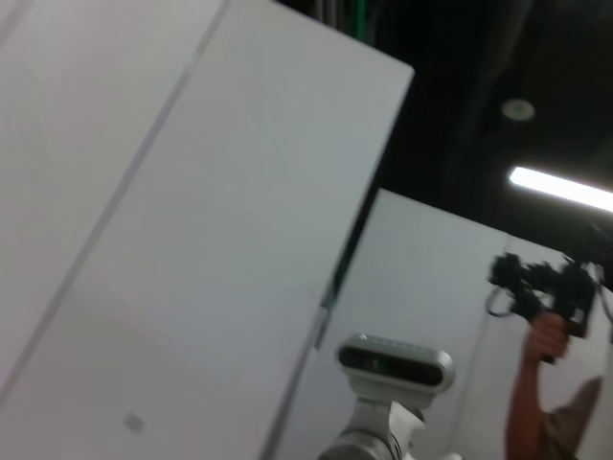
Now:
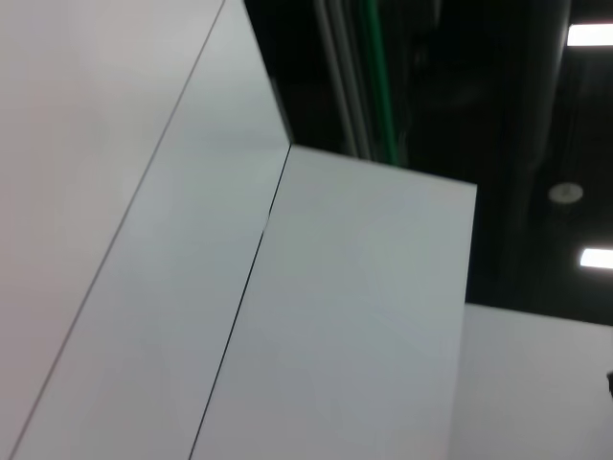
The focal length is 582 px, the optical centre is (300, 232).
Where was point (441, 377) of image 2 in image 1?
[329, 240]
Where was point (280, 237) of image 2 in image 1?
[204, 75]
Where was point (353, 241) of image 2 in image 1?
[279, 96]
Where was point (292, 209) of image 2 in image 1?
[223, 50]
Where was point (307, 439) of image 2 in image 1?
[191, 271]
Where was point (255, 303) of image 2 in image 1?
[165, 136]
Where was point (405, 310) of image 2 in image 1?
[312, 174]
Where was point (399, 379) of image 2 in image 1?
[290, 235]
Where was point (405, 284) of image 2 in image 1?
[319, 149]
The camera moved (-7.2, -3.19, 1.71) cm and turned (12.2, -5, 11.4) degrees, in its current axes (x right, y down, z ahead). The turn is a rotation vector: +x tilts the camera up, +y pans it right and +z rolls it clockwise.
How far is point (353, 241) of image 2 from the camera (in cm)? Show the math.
Match in image 1: (279, 96)
Lens distortion: small
Corrected for the turn = (279, 96) rotated by (-12.2, 5, -11.4) degrees = (316, 223)
Parallax in x = 316 - 353 = -37 px
Pixels from centre = 316 - 300 = 16 px
Depth = (focal length * move right - pixels from centre * move ahead) / parallax = (582 * (-7.2) - 16 * 1.71) / (-37) = (-4190.4 - 27.36) / (-37) = -4217.76 / (-37) = 114.0 cm
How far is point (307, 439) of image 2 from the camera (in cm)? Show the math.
Match in image 1: (191, 271)
Lens distortion: small
Corrected for the turn = (191, 271) rotated by (-12.2, 5, -11.4) degrees = (262, 414)
Parallax in x = 262 - 307 = -45 px
Pixels from centre = 262 - 300 = -38 px
Depth = (focal length * move right - pixels from centre * move ahead) / parallax = (582 * (-7.2) - (-38) * 1.71) / (-45) = (-4190.4 - (-64.98)) / (-45) = -4125.42 / (-45) = 91.7 cm
